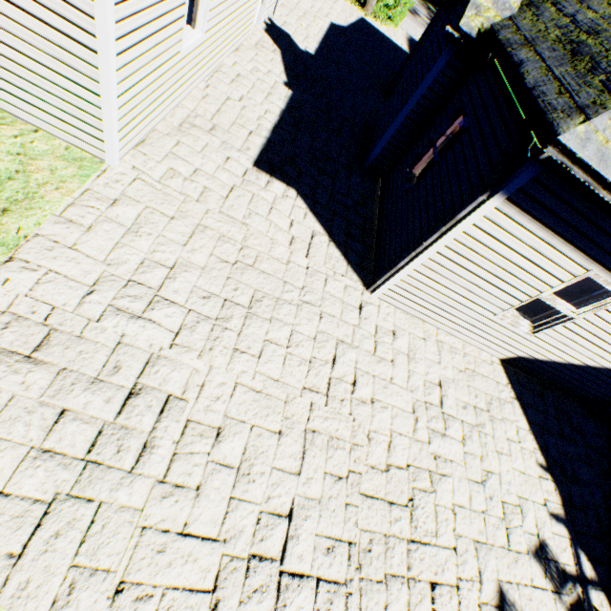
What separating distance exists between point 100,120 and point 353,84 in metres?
9.38

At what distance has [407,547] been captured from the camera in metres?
4.00

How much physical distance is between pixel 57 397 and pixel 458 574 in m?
5.44

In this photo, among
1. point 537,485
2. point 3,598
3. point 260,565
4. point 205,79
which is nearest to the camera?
point 3,598

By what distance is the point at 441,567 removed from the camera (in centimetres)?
409

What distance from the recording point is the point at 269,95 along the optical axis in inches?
304

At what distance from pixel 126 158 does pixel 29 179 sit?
4.41ft

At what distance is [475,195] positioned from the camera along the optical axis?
407 cm

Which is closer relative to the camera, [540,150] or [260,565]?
[540,150]

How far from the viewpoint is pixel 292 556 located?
11.1ft

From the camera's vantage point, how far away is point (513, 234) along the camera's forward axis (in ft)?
14.2

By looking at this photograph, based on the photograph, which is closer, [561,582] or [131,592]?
[131,592]

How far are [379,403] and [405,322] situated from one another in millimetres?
1881

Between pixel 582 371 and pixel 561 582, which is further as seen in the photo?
pixel 582 371

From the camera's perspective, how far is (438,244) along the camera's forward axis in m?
4.69

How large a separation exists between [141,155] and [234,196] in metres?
1.58

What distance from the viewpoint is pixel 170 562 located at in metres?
2.92

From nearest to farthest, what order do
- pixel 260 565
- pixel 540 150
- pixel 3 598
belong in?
pixel 3 598 < pixel 540 150 < pixel 260 565

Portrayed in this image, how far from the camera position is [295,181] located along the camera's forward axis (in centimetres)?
656

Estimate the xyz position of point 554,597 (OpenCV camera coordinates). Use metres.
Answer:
(3.79, 4.44, 4.65)

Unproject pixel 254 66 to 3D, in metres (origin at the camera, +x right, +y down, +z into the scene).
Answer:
(-1.35, -6.32, 8.08)

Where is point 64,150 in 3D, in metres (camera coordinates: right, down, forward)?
(-3.52, -2.26, 4.46)

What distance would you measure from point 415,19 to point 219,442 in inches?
1139
